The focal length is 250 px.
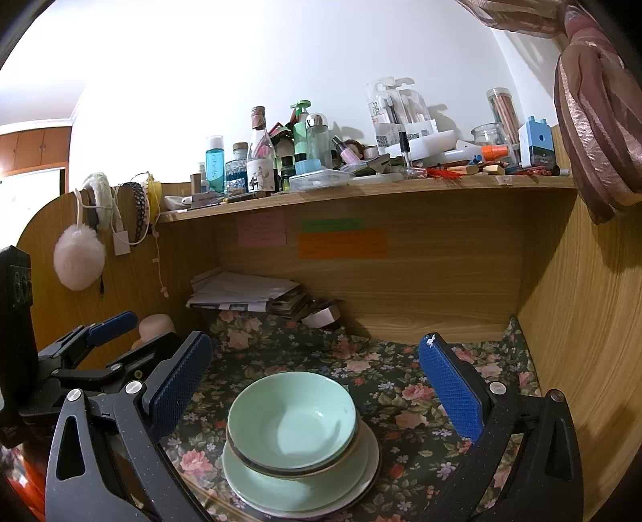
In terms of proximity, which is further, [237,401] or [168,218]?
[168,218]

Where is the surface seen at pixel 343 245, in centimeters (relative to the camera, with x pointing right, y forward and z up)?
(6.5, 54.9, 4.7)

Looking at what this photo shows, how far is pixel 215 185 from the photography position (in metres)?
0.496

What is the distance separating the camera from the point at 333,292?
1.924 feet

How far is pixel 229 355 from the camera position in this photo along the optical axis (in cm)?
53.4

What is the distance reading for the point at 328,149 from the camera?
40.8cm

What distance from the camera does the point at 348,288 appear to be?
1.867 feet

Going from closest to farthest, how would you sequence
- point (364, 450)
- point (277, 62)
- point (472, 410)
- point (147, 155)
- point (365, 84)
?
point (472, 410)
point (364, 450)
point (365, 84)
point (277, 62)
point (147, 155)

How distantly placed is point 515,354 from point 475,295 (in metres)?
0.171

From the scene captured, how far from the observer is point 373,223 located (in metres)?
0.512

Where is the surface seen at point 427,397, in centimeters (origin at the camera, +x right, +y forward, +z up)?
(19.2, 34.7, -22.2)

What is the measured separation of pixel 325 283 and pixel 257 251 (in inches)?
7.82

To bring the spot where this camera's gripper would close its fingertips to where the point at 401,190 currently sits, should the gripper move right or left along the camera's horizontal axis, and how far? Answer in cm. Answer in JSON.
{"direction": "right", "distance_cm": 10.3}

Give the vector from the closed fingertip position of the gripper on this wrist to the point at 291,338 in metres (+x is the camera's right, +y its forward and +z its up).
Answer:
(-0.049, 0.376, -0.114)

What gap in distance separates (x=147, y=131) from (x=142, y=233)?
70.0cm

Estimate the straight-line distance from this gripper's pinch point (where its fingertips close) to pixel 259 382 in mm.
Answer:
215

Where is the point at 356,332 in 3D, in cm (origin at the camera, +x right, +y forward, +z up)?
(10.3, 58.7, -16.2)

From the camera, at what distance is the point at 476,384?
6.7 centimetres

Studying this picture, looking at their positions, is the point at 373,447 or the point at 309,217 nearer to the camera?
the point at 373,447

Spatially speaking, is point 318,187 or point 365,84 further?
point 365,84

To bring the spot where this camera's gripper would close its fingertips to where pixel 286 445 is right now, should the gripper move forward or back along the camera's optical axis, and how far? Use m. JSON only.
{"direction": "forward", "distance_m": 0.111}

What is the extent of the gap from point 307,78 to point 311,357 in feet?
2.194

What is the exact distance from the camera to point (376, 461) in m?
0.221

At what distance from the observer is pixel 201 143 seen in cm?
65.7

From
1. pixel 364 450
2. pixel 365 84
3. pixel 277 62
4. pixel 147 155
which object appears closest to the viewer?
pixel 364 450

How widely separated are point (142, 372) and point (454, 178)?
33.3cm

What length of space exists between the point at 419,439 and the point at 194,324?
565mm
